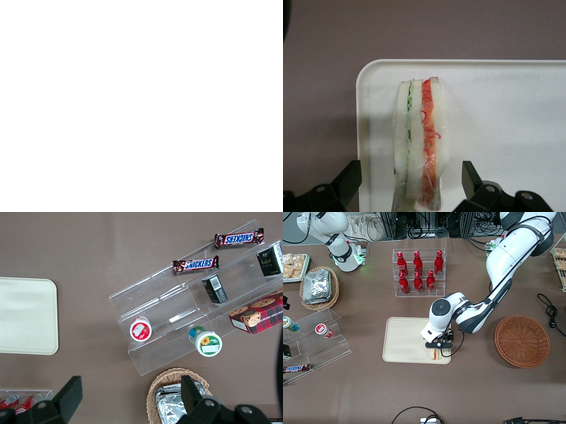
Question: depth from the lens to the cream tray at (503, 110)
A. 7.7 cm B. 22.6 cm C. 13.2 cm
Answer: B. 22.6 cm

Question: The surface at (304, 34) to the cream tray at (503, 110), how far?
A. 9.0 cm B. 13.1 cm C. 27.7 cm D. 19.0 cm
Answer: C. 27.7 cm

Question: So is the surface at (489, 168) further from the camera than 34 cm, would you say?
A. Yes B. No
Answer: B. No

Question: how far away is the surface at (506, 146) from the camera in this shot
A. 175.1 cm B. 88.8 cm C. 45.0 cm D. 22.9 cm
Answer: D. 22.9 cm

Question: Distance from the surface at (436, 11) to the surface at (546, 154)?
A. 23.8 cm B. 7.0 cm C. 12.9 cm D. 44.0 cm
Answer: A. 23.8 cm

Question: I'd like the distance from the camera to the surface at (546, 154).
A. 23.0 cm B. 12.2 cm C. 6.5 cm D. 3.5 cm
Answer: A. 23.0 cm

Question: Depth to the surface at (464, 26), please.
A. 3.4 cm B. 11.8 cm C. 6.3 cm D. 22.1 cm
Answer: D. 22.1 cm

